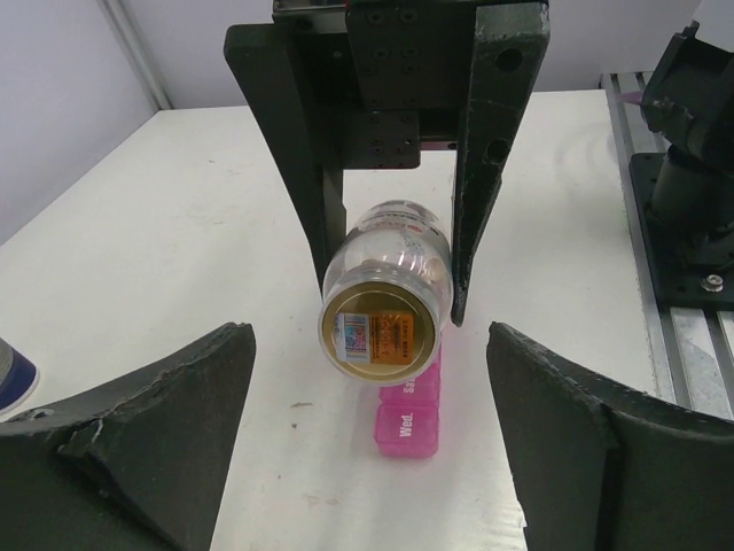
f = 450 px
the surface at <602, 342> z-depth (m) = 0.317
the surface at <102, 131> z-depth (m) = 0.695
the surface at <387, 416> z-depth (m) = 0.283
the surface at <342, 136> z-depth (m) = 0.199
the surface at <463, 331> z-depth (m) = 0.345
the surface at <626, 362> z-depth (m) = 0.303
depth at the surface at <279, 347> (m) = 0.364
